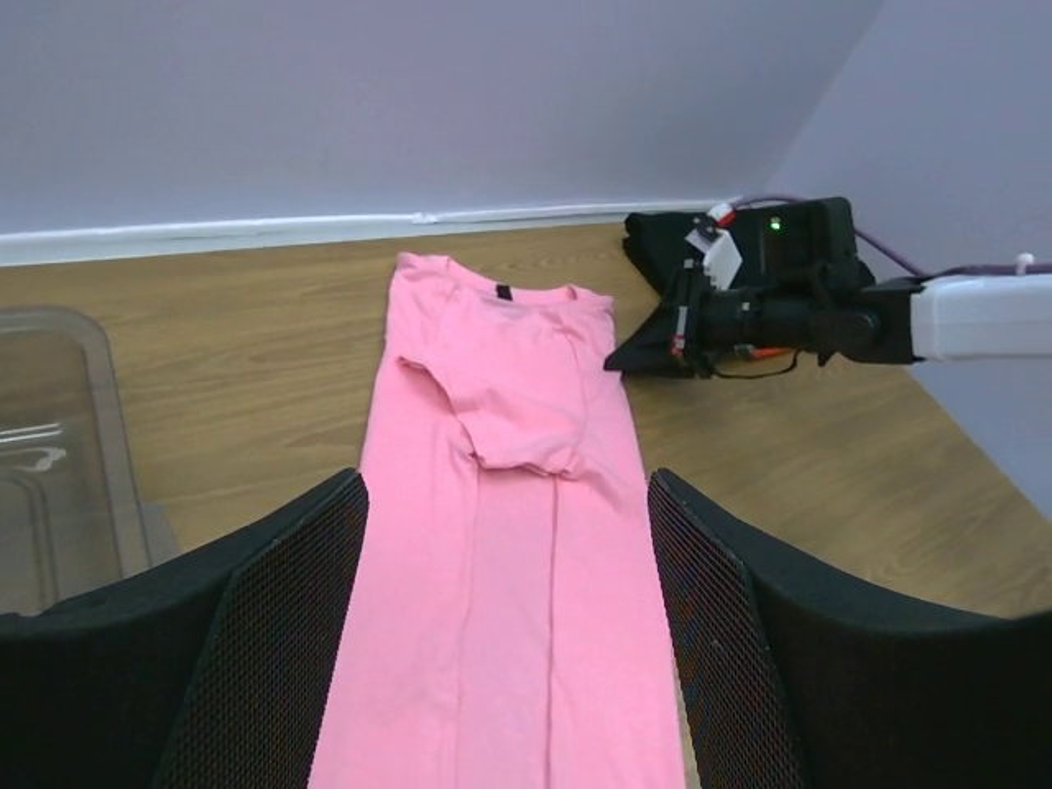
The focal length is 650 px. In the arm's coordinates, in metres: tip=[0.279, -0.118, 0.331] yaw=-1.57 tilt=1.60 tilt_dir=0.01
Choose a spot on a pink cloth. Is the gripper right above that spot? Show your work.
Pink cloth: pixel (505, 661)
Where the gripper would land: (373, 768)
Offset right in the picture ≈ 0.080 m
Offset up in the picture ≈ 0.070 m
Picture right, in the arm's axes = (cos(yaw), sin(yaw)) = (cos(-1.57), sin(-1.57)) = (0.001, -1.000)
Picture up, in the arm's axes = (-sin(yaw), cos(yaw)) = (1.000, 0.001)
Move = offset right · picture right + offset up · picture up = 0.080 · (0.001, -1.000) + 0.070 · (1.000, 0.001) = (0.070, -0.080) m
New position = tip + move = (0.279, -0.118) + (0.070, -0.080) = (0.349, -0.198) m
Distance to move = √(0.070² + (-0.080)²) = 0.106 m
Lined up (within 0.02 m)? 0.106 ≥ 0.02, so no
